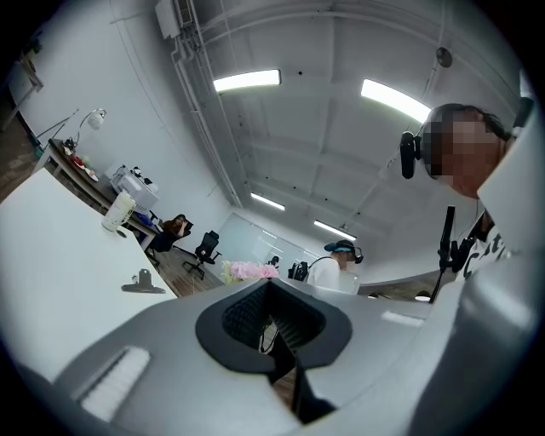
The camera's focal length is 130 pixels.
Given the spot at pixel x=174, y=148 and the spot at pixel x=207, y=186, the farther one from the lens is the spot at pixel x=207, y=186.
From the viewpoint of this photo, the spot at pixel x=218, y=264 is 417 centimeters away.
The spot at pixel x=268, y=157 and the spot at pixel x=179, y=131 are 251 centimeters apart.
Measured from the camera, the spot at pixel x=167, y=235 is 183 centimeters away.
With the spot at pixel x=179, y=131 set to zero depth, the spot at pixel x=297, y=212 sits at 273 centimeters.
